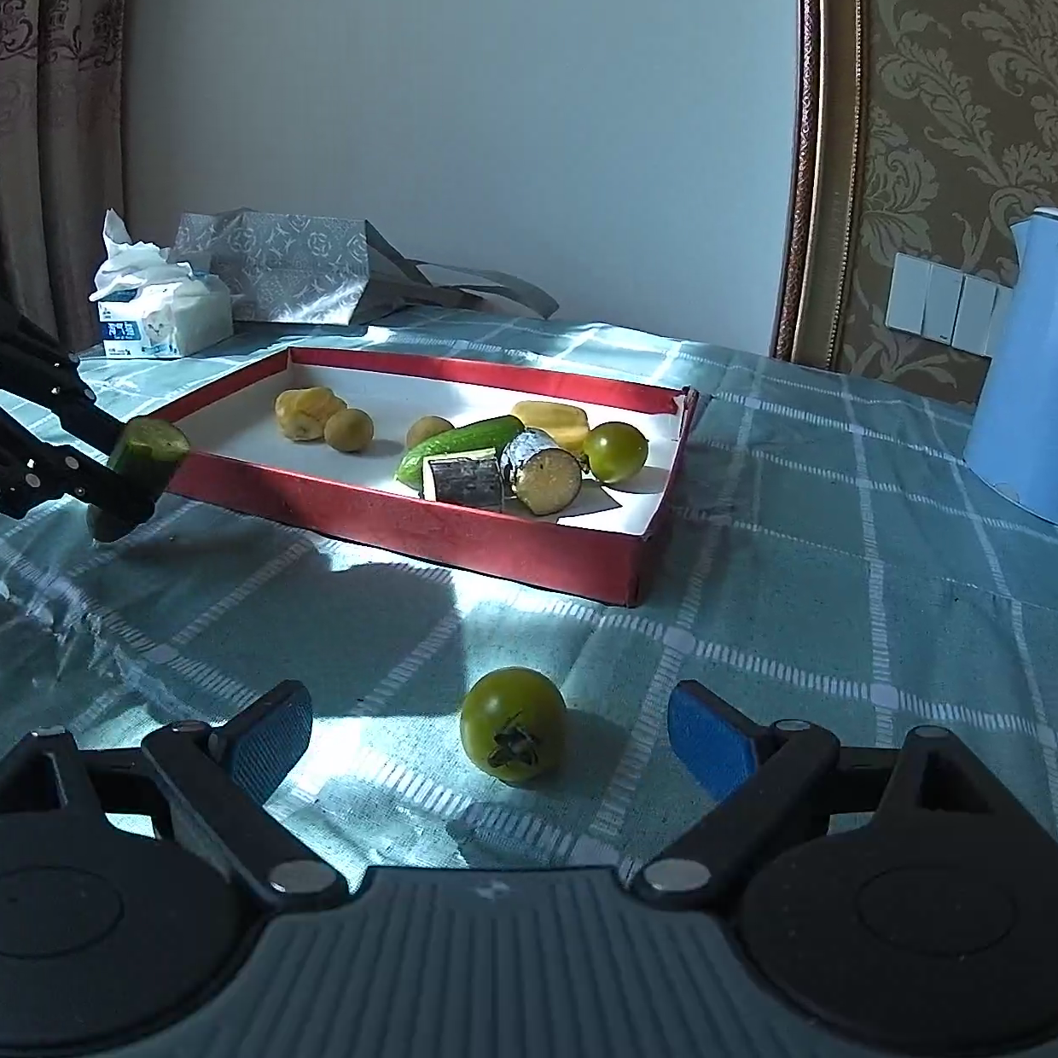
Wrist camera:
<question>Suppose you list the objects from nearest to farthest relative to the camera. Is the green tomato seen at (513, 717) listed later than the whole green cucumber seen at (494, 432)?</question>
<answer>no</answer>
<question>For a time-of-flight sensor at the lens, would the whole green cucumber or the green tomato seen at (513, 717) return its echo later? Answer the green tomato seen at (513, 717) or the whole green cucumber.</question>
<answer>the whole green cucumber</answer>
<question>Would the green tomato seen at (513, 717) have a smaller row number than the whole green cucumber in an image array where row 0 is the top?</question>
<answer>no</answer>
